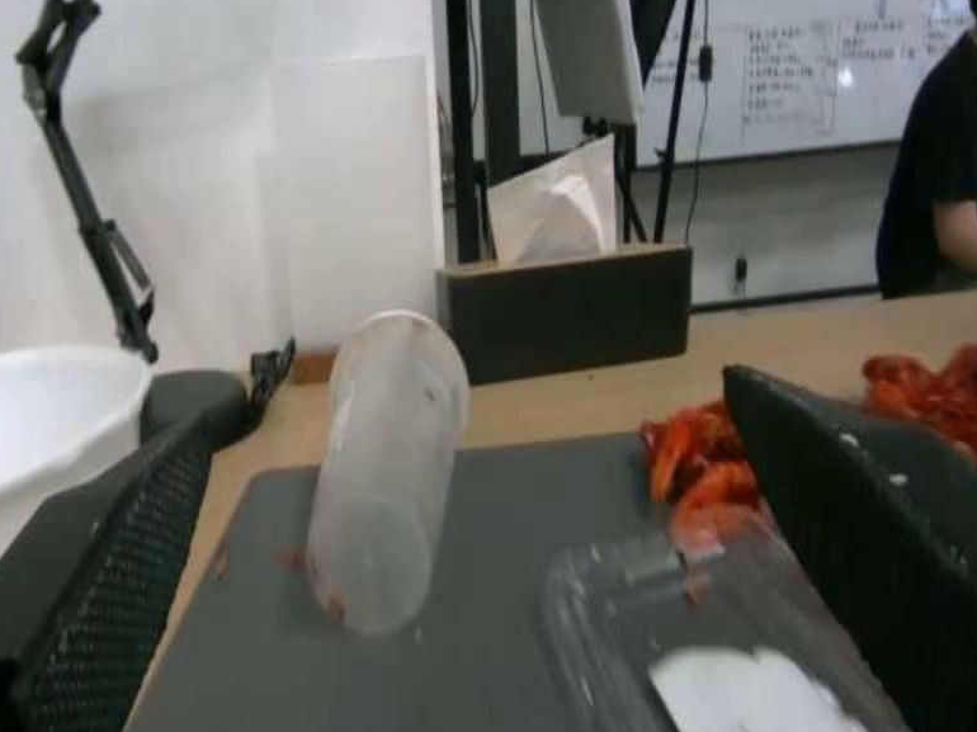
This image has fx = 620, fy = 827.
the frosted plastic cup width, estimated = 69mm
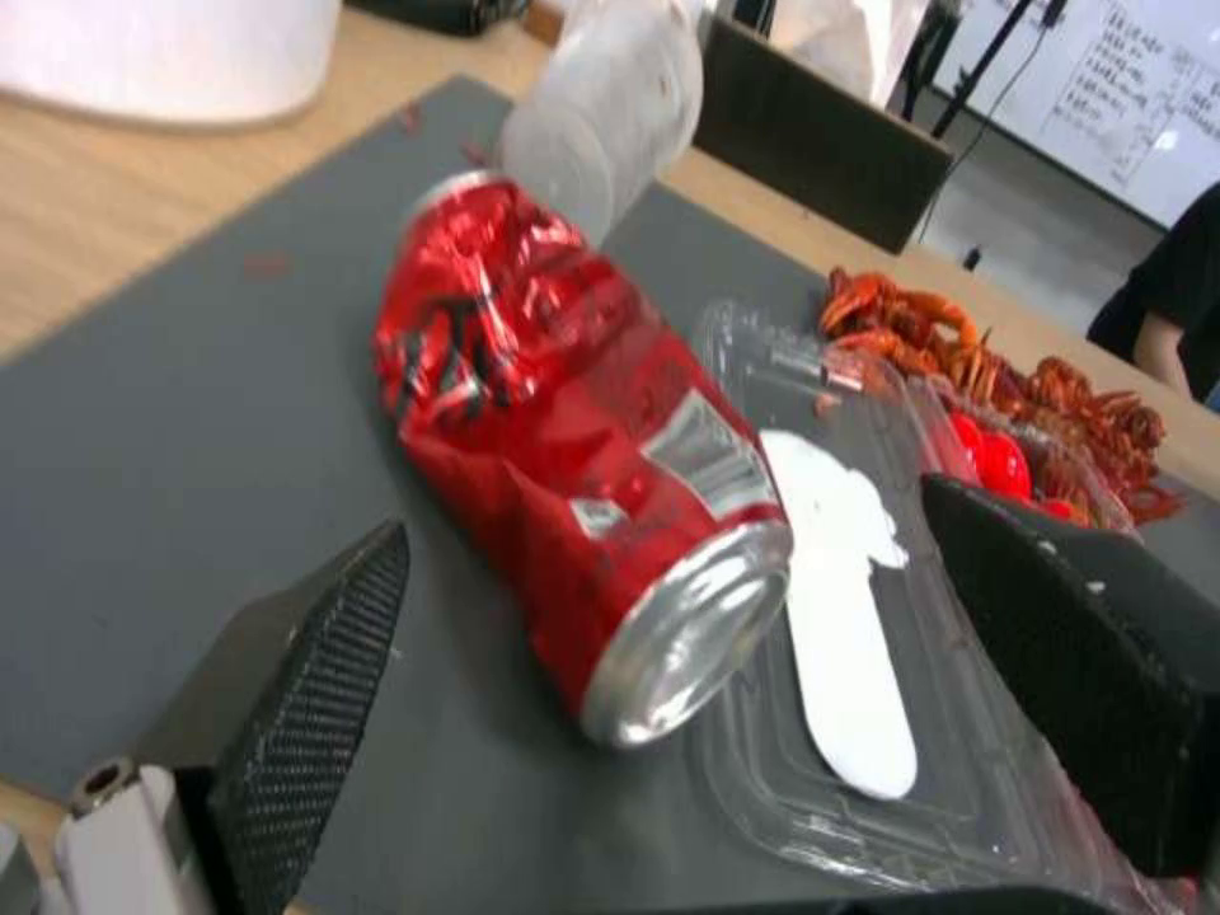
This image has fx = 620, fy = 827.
the can width, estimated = 71mm
